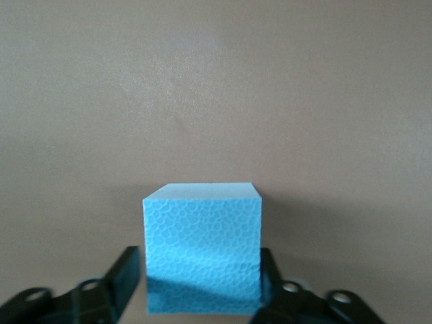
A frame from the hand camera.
- How much should the claw move across and up or down to aim at the blue block at (203, 246)?
- 3 millimetres to the right, 22 millimetres up
- Please tell me the depth of the blue block at (203, 246) as seen from the camera.
- roughly 131 millimetres
